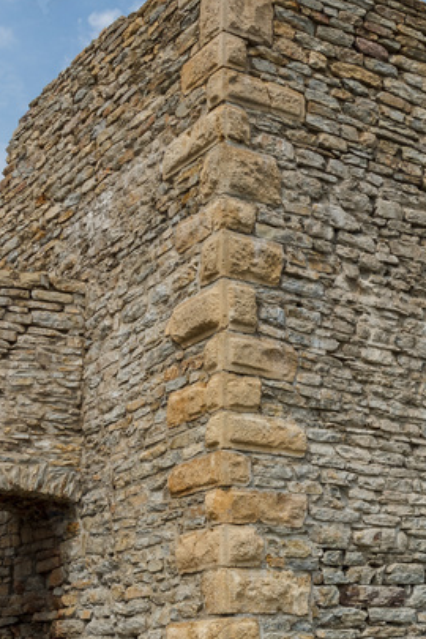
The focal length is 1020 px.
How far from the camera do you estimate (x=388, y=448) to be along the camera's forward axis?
7804mm

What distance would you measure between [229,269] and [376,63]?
2615mm

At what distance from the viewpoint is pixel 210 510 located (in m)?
6.94

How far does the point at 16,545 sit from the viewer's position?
9.98 metres

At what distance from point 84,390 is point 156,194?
6.19ft

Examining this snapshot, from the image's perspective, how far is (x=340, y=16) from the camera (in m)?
8.75

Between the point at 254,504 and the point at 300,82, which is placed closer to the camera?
the point at 254,504

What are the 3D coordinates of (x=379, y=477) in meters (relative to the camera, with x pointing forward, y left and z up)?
(7.68, -1.28, -1.21)

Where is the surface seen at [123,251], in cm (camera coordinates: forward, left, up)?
(906, 77, 57)

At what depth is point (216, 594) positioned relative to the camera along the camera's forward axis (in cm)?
669

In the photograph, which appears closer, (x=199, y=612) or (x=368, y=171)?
(x=199, y=612)

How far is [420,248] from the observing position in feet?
28.1

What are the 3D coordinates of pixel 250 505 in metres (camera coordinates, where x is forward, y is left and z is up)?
(6.91, -0.25, -1.28)

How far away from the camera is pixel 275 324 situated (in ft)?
24.7

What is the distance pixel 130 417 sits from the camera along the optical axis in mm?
8335

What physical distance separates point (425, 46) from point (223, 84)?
2313 mm

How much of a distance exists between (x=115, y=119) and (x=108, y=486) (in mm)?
3435

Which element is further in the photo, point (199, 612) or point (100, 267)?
point (100, 267)

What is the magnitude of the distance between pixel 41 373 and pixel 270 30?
11.4 feet

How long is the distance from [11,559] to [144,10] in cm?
530

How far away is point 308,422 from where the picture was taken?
744 centimetres
